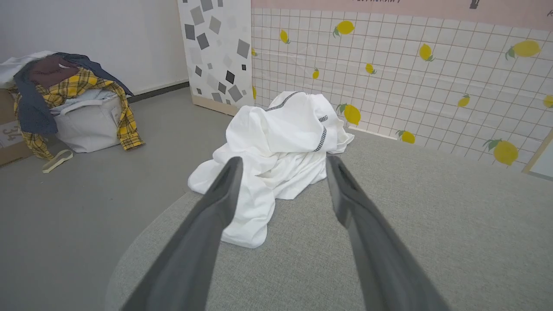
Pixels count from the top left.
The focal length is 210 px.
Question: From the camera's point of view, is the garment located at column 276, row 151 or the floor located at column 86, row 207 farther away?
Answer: the floor

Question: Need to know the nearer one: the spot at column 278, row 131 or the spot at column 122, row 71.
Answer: the spot at column 278, row 131

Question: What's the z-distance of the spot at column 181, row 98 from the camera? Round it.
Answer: 67 in

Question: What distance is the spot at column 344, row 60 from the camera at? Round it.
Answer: 36 in

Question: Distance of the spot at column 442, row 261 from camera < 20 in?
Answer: yes

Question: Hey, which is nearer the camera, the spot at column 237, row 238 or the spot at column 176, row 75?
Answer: the spot at column 237, row 238

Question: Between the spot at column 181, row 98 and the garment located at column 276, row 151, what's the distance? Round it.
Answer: 63 in

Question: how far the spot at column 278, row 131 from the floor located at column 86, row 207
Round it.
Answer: 33 in

